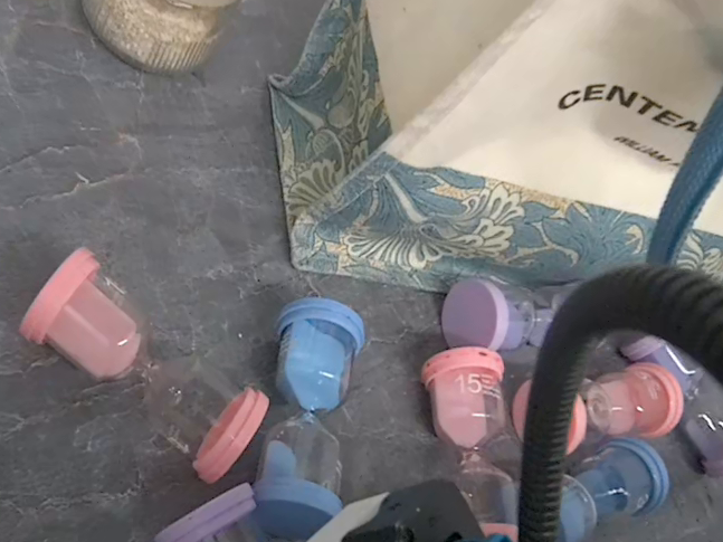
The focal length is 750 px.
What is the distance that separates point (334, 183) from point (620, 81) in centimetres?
14.6

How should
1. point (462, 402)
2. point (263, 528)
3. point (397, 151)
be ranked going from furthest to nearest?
point (462, 402) → point (397, 151) → point (263, 528)

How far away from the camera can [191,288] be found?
36.8 centimetres

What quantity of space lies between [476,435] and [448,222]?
106mm

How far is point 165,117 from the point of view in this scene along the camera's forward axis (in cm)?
41.1

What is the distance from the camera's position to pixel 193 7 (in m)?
0.38

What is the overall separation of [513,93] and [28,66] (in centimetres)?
23.8

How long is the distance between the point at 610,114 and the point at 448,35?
9.4cm

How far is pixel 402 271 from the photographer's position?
0.45 meters

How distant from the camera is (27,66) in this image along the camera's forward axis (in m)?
0.37

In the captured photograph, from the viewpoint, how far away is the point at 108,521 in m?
0.29

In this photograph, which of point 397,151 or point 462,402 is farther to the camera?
point 462,402

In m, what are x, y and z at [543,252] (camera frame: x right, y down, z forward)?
(0.100, -0.007, 0.453)

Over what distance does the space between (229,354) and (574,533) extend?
20.4cm

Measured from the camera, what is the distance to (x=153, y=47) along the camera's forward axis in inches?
15.73

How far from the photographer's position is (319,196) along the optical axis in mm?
427

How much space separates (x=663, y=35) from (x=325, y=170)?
0.18 metres

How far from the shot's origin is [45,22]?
393mm

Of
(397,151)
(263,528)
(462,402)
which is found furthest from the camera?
(462,402)

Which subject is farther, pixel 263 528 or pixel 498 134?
pixel 498 134

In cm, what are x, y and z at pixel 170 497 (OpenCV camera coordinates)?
(-8.4, 9.3, 31.0)

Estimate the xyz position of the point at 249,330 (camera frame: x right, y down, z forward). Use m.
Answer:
(-0.059, 0.029, 0.377)
